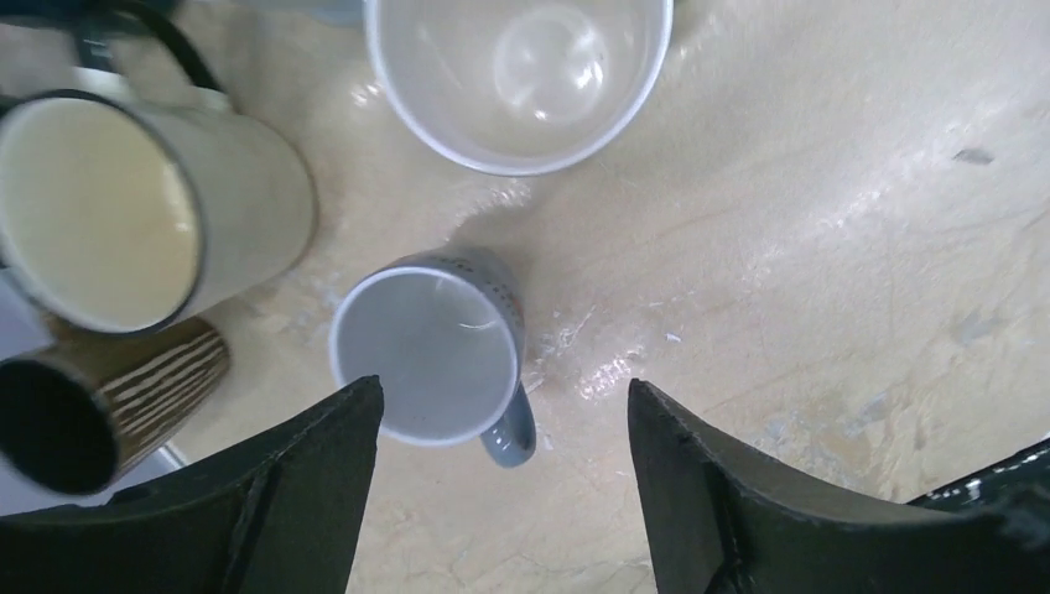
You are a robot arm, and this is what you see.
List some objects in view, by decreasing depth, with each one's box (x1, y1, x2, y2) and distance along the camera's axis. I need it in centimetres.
white enamel mug: [329, 248, 536, 468], 27.5 cm
brown cup: [0, 318, 230, 495], 24.7 cm
white bowl: [364, 0, 674, 176], 24.2 cm
white enamel mug: [0, 0, 316, 334], 23.3 cm

